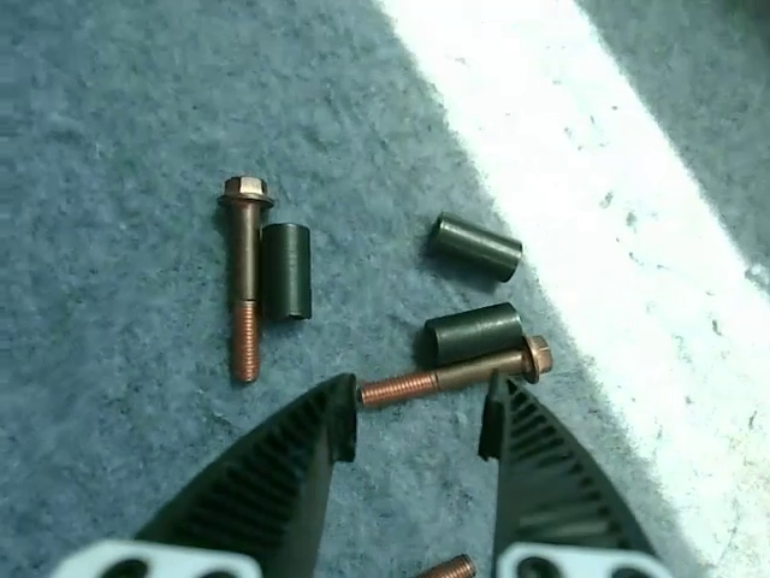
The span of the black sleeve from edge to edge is 0.7 inches.
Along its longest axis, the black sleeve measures 1.4 inches.
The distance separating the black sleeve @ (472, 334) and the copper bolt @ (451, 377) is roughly 0.7 inches.
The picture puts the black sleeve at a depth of 8.1 inches.
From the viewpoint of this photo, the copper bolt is 8.1 inches away.
